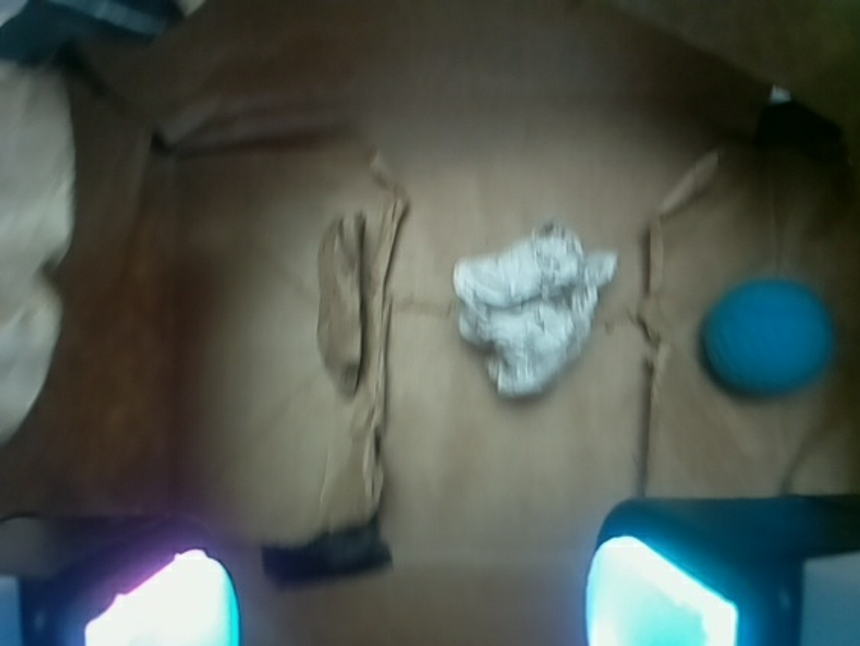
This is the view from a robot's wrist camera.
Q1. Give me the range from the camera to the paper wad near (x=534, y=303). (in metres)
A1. About 0.153 metres.

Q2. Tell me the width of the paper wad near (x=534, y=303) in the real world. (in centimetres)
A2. Maybe 5.3 centimetres.

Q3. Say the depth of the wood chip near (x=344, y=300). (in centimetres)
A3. The camera is 17.3 centimetres from the wood chip near (x=344, y=300).

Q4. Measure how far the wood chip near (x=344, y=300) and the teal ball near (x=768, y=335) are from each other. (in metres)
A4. Looks like 0.140 metres.

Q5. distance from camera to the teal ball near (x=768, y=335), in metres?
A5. Estimated at 0.155 metres.

